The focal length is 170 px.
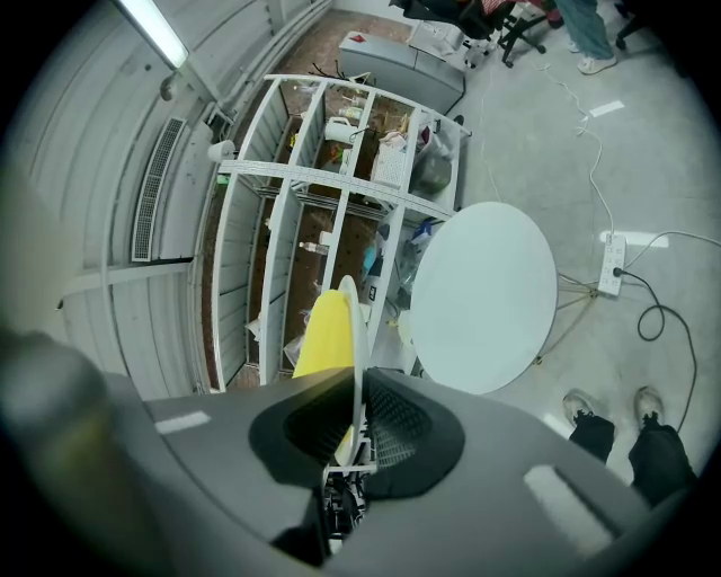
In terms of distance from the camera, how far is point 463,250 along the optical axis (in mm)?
406

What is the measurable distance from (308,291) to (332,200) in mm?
969

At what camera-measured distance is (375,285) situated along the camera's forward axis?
1.333 m

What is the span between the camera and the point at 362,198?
163.0 centimetres

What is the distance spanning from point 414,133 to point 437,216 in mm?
725

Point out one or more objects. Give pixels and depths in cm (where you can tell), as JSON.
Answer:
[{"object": "table", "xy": [484, 299], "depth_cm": 32.6}, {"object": "corn", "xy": [325, 334]}, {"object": "thin white plate", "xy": [357, 327]}]

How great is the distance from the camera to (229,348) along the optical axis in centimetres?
131.7

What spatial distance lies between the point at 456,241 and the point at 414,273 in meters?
1.056

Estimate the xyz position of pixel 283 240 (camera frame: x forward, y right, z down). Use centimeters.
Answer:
(124.9, -62.2, -35.7)

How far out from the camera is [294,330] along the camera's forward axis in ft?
5.883

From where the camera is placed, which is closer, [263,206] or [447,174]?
[447,174]

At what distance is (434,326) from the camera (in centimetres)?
48.4

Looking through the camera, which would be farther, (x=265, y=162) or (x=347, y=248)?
(x=347, y=248)

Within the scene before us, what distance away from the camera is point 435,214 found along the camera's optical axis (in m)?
1.182

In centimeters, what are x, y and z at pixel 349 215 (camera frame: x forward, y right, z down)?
(167.9, -12.7, -72.4)

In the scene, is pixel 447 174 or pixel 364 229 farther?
pixel 364 229

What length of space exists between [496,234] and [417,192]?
1.344 metres

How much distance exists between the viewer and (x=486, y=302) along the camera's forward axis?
0.322m
